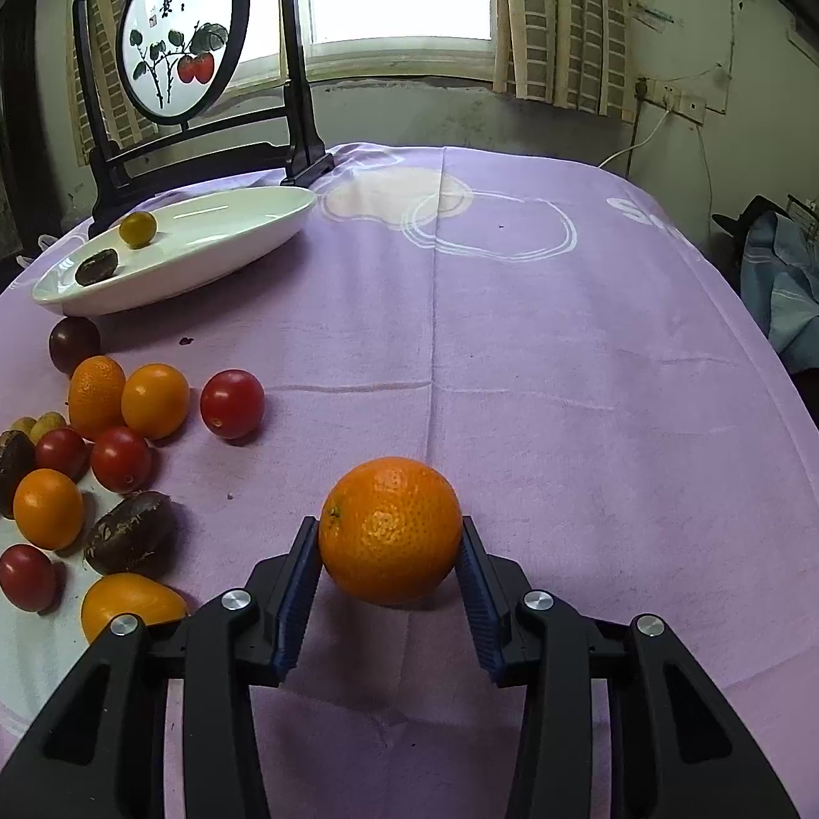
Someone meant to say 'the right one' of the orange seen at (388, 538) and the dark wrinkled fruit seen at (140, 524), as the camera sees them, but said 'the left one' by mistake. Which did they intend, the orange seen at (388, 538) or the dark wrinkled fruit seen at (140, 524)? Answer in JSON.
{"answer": "the orange"}

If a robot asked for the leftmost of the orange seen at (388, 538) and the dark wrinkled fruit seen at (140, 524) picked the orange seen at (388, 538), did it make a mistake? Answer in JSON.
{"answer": "yes"}

